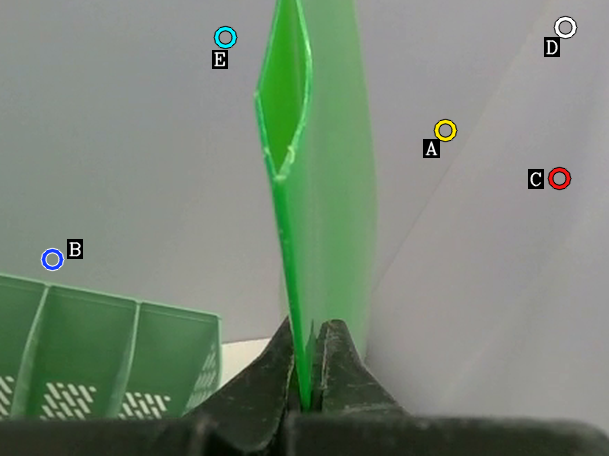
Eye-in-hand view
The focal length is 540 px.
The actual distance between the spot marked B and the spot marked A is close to 60 centimetres.
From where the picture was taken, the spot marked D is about 77 centimetres away.
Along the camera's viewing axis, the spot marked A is 87 centimetres out.
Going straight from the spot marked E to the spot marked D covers 50 centimetres.
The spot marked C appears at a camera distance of 77 centimetres.
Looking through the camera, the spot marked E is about 59 centimetres away.
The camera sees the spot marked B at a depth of 65 centimetres.
